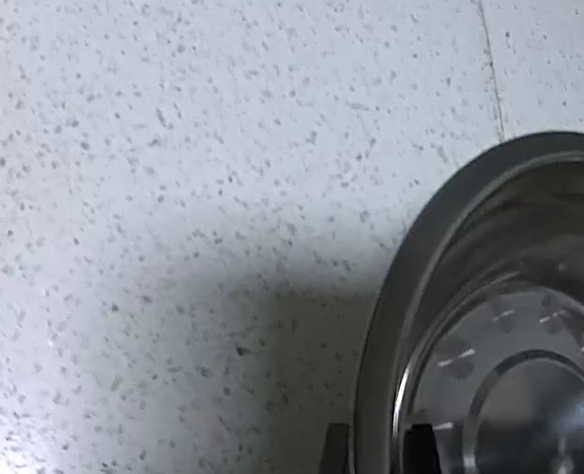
How far off is the large steel basin at x=566, y=408 from pixel x=140, y=122 (centimeters)? 16.4 cm
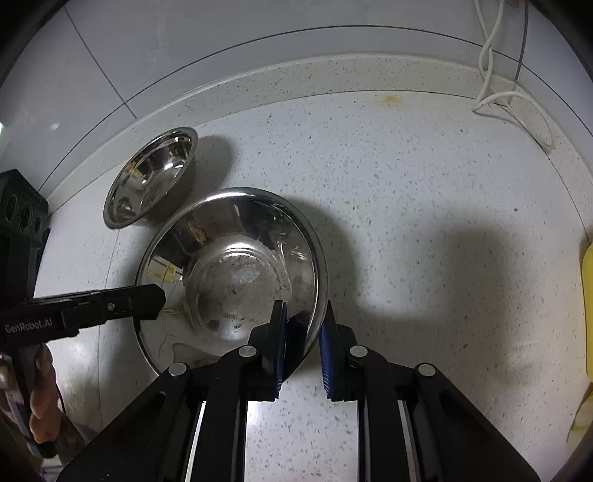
How far off is the shallow steel bowl at x=237, y=274 from pixel x=180, y=152 (centimeters)? 16.5 cm
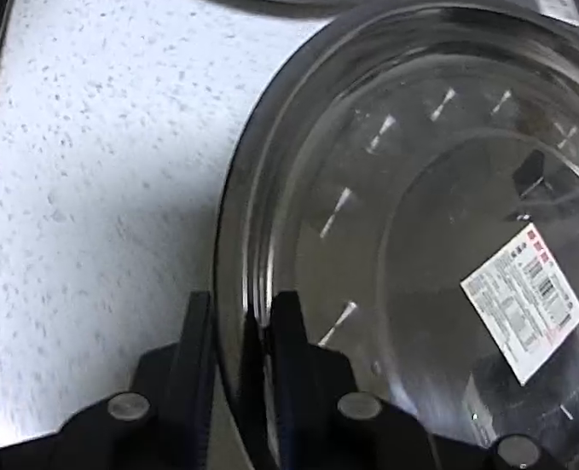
How far off is pixel x=340, y=395 from pixel x=193, y=220 (centimeters)? 11.7 cm
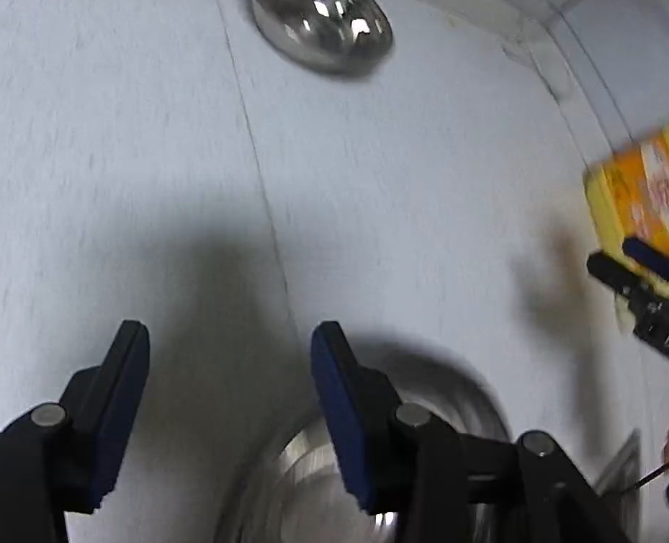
How far off is pixel x=281, y=333 from pixel x=572, y=445 (centimeters)? 33.0 cm
